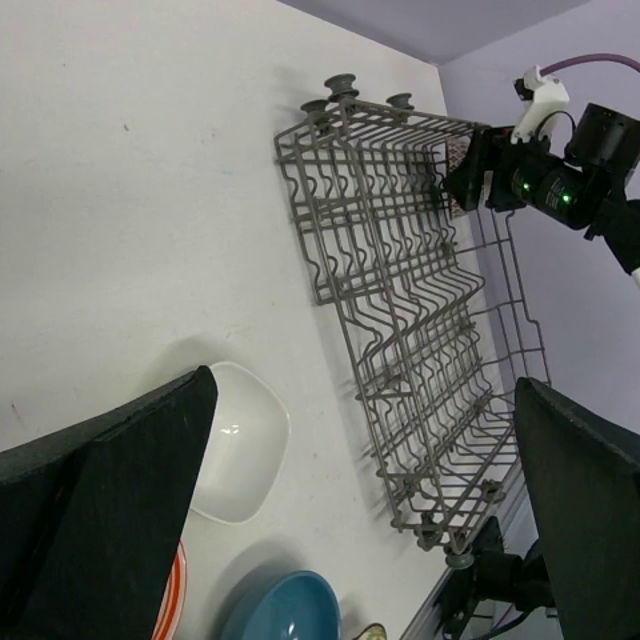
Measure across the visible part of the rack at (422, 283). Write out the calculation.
Actual span ≈ 45.2 cm
Edges: (372, 104), (484, 520)
Span in pixels = √((484 − 372)² + (520 − 104)²) = 431 px
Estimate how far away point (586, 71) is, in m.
0.78
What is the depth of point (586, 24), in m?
0.76
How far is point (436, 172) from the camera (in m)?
0.79
